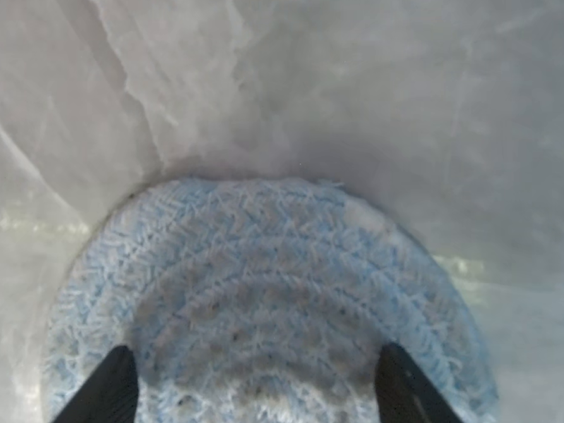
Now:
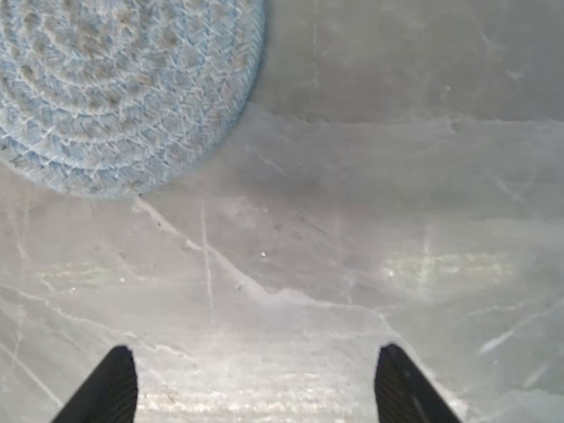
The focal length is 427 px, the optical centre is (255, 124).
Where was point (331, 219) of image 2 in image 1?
hidden
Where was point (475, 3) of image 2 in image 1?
out of view
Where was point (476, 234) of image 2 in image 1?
out of view
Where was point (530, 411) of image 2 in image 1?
out of view
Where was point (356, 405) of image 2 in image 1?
out of view
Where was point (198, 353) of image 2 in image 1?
out of view
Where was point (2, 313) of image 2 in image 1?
out of view
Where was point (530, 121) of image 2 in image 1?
out of view
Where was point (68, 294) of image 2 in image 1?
out of view
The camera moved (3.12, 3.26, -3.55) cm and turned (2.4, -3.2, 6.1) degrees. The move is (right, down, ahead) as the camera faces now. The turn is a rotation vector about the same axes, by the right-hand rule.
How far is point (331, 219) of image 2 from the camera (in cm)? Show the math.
Same point in image 1: hidden, so can't triangulate
Depth by eye ≈ 13.3 cm
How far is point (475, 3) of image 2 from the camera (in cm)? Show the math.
Same point in image 1: out of view, so can't triangulate
Depth by eye ≈ 12.3 cm
